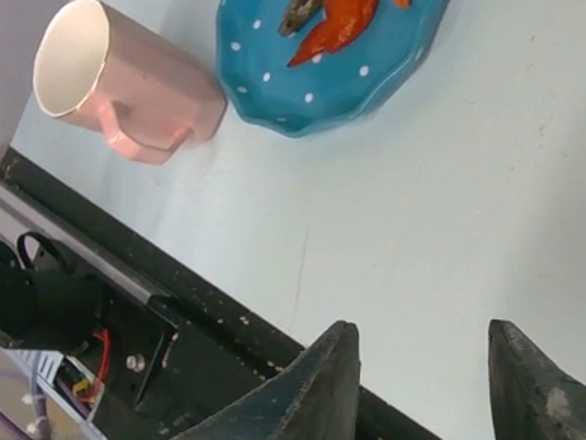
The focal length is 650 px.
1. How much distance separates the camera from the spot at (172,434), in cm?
I'd say 49.2 cm.
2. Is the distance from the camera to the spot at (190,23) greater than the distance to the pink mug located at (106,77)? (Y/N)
Y
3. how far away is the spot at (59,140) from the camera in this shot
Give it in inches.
Depth: 26.9 in.
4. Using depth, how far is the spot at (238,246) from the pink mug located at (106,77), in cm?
The distance is about 14.2 cm.
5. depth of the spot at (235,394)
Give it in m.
Looks like 0.463 m.
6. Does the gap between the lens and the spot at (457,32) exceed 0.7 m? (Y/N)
N
